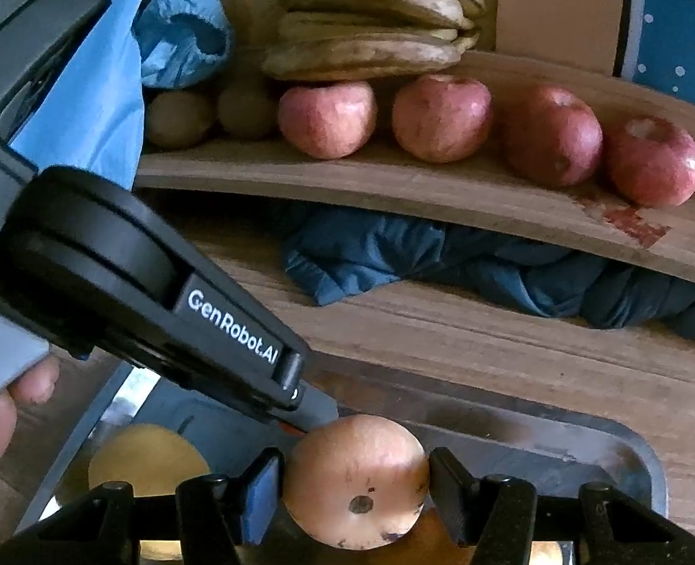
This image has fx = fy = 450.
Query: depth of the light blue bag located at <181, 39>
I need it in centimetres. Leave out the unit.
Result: 31.7
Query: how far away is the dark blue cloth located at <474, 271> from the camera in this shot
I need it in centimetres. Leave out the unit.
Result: 28.7
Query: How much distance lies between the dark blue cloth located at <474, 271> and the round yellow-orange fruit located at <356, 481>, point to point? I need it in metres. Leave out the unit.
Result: 0.195
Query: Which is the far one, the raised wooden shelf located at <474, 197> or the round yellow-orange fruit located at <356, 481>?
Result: raised wooden shelf
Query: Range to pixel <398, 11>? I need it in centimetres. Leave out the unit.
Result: 24.8
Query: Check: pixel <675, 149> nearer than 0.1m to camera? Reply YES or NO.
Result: NO
